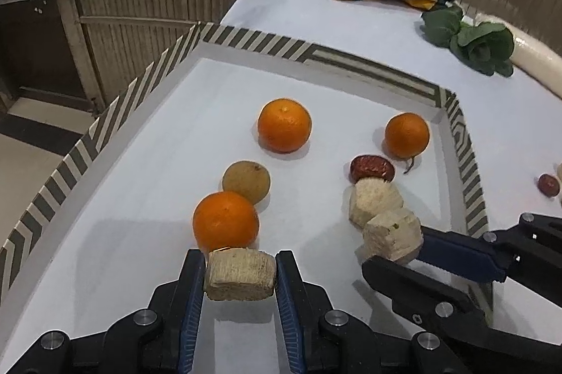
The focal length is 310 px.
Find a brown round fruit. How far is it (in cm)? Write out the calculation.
Position in the image: (246, 178)
Endpoints: (226, 170), (268, 189)
Span in pixels = sqrt((268 - 226)^2 + (189 - 170)^2) = 46 px
Real span ≈ 2.4 cm
Depth = focal length * real span / span in pixels = 310 * 2.4 / 46 = 16.2 cm
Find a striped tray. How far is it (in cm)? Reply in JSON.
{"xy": [441, 189], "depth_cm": 18.2}
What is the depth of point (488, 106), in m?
0.253
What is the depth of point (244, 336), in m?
0.131
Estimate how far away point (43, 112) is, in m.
1.399
